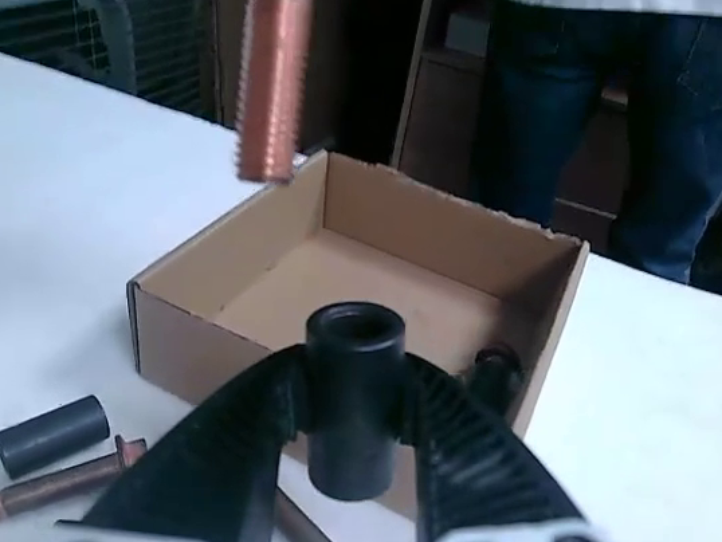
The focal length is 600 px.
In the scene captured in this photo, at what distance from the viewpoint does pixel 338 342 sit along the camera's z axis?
0.419 feet

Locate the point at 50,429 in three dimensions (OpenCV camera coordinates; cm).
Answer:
(-11.4, 5.9, 22.6)

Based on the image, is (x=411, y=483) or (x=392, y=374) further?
(x=411, y=483)

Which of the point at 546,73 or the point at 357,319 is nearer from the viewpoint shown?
the point at 357,319

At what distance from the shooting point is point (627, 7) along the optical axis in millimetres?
746

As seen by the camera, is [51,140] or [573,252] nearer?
[573,252]

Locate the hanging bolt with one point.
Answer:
(269, 69)

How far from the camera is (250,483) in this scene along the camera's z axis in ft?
0.309

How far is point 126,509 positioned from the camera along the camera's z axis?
0.087 metres

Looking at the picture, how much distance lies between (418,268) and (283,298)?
8.5 cm

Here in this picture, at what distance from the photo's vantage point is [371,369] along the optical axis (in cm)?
12.8

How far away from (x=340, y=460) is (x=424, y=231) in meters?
0.232

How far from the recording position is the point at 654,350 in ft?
1.073

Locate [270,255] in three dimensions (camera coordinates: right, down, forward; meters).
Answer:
(-0.051, -0.009, 0.345)

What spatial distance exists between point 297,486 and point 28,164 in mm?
290

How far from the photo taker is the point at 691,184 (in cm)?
90.0

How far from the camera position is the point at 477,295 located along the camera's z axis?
0.350m

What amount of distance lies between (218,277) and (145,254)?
0.064 metres
